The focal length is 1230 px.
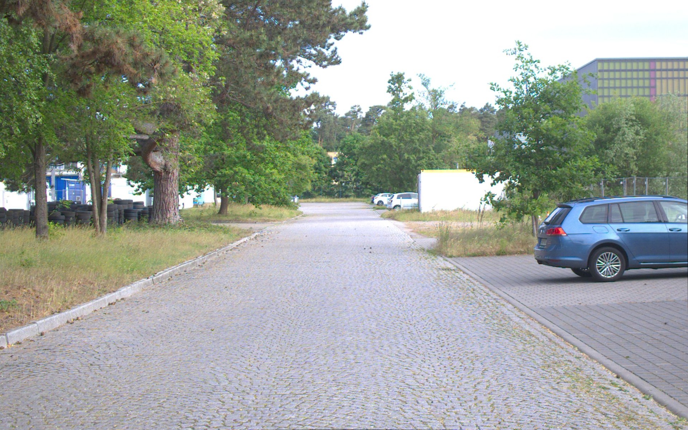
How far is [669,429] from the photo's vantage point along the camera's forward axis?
8.66 metres

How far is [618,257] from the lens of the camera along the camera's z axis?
849 inches

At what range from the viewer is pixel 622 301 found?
18.2 meters

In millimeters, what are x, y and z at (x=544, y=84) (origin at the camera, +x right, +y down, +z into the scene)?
(5375, -3339, 32628)

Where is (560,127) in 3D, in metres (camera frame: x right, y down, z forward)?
(5.61, -2.12, 31.55)

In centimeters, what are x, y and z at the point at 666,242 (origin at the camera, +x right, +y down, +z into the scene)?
(569, 55, 2149)

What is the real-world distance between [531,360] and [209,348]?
325 cm

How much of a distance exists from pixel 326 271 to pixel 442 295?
612cm

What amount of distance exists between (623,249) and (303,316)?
26.5ft

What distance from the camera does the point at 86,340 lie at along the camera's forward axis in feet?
43.5

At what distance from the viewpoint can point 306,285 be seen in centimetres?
2095

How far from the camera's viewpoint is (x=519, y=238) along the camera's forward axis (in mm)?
33183

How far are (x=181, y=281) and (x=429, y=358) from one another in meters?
12.6

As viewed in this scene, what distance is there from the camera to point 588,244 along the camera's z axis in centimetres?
2149

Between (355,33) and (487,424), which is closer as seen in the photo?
(487,424)

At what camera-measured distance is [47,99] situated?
25.2m

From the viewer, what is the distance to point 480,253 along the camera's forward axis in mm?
31390

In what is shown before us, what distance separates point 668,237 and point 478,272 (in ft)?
16.9

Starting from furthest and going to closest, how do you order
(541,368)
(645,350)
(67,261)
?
(67,261) > (645,350) > (541,368)

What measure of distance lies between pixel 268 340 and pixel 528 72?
21.1 meters

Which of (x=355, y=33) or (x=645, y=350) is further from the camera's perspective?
(x=355, y=33)

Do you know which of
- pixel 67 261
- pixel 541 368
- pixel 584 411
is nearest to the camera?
pixel 584 411
